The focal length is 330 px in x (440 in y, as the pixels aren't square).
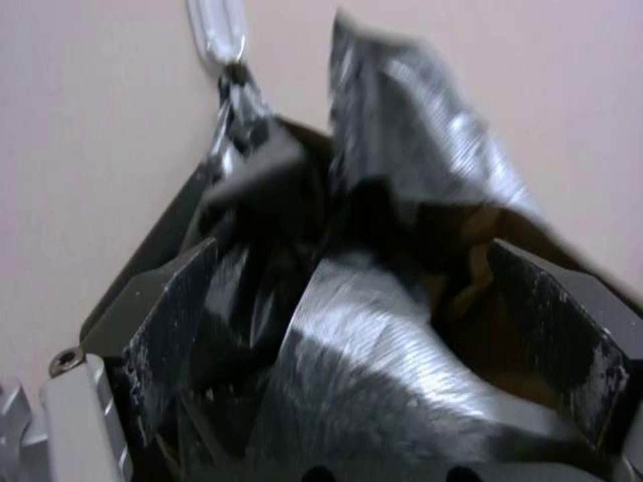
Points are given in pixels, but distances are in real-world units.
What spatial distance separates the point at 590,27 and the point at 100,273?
709 millimetres

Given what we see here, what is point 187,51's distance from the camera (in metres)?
0.233

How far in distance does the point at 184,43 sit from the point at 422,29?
0.788 feet

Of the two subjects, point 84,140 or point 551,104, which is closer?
point 84,140

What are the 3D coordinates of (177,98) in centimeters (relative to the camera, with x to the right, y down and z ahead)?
(-10.2, -7.8, 23.3)

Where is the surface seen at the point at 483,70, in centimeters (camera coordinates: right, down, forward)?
(19.9, -15.9, 39.6)

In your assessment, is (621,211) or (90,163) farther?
(621,211)

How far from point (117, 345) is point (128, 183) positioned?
176mm

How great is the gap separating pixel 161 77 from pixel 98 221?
0.280ft

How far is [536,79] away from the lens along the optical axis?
454 mm

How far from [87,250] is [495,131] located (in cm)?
44.8

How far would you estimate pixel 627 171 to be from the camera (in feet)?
2.070

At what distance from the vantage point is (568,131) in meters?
0.511

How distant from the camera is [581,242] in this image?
1.836ft

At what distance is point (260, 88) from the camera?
262 millimetres

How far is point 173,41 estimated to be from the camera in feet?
0.747

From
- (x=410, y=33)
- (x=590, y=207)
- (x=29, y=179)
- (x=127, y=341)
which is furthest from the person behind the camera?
(x=590, y=207)

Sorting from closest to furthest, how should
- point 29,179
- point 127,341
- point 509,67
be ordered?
point 127,341, point 29,179, point 509,67

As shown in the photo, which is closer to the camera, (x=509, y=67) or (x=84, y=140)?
(x=84, y=140)

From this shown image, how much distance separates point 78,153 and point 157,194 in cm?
4.9

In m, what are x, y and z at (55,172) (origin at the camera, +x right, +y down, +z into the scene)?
(-0.166, -0.034, 0.202)

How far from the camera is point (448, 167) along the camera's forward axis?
0.383ft

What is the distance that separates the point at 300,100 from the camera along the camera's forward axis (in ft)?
0.921
